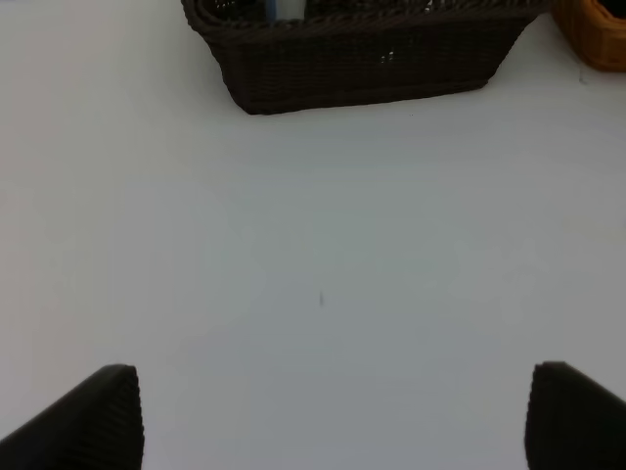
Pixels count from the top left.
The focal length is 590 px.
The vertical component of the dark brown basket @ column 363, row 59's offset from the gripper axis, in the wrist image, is 0.020 m up.
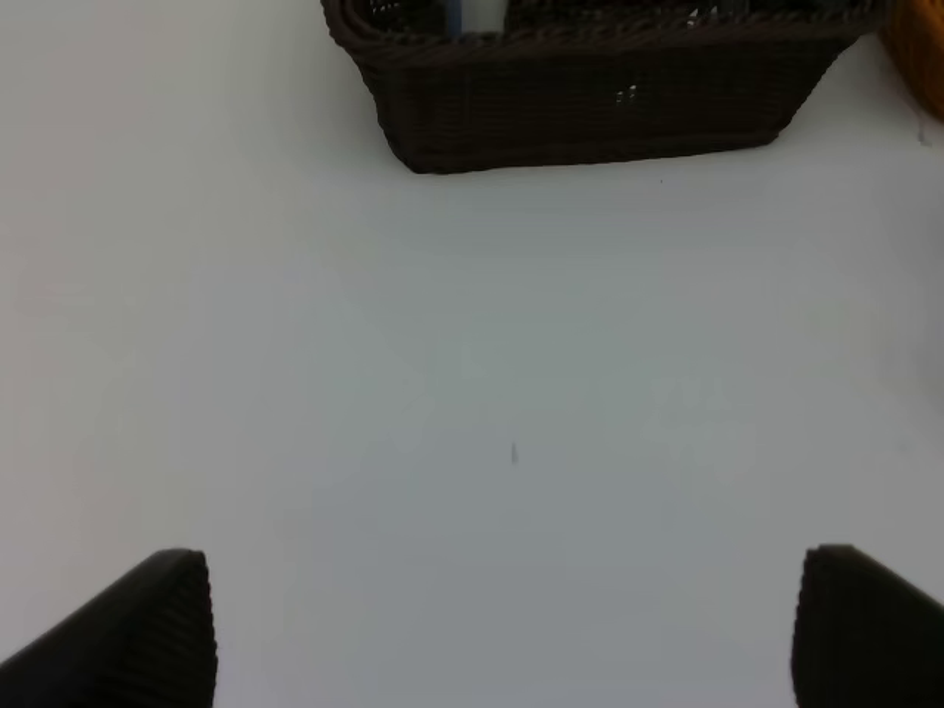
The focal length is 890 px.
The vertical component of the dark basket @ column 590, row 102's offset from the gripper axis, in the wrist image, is 0.012 m up.
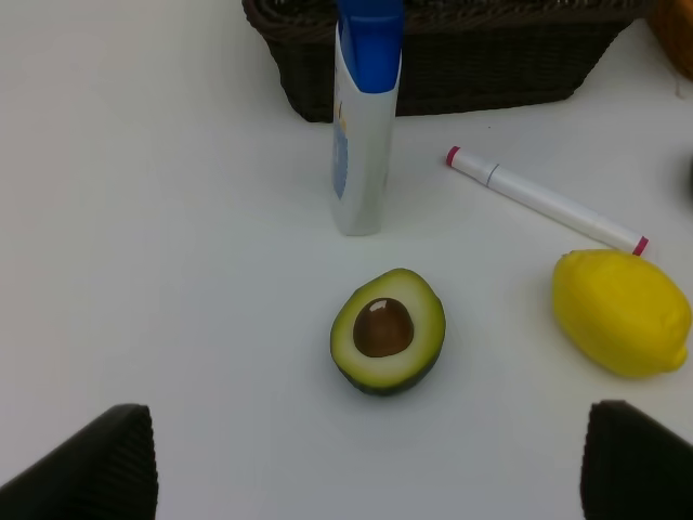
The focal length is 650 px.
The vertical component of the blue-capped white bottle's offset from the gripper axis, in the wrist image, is 0.008 m up.
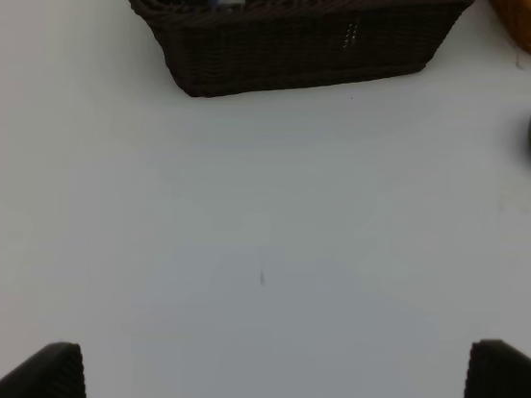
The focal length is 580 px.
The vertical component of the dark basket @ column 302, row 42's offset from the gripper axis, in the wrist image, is 0.020 m up.
